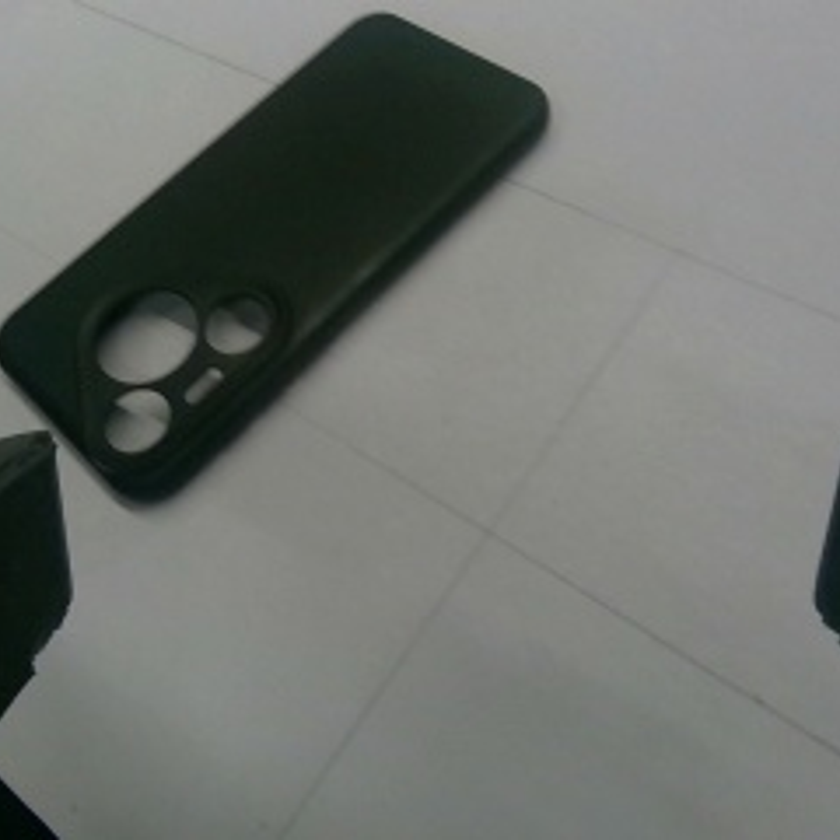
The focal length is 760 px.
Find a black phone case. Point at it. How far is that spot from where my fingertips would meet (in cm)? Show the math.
Where the fingertips would meet: pixel (429, 463), depth ~ 11.2 cm
Black phone case: pixel (302, 211), depth ~ 21.5 cm
Ahead = object depth - fingertip depth = 21.5 - 11.2 = 10.3 cm
Right of the fingertips ~ -2.8 cm
Down from the fingertips ~ -6.5 cm
Total distance = sqrt(ahead**2 + right**2 + down**2) = sqrt(10.3**2 + (-2.8)**2 + (-6.5)**2) = 12.5 cm
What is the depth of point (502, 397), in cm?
19.2
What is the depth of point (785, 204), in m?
0.201
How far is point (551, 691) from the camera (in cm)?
16.1
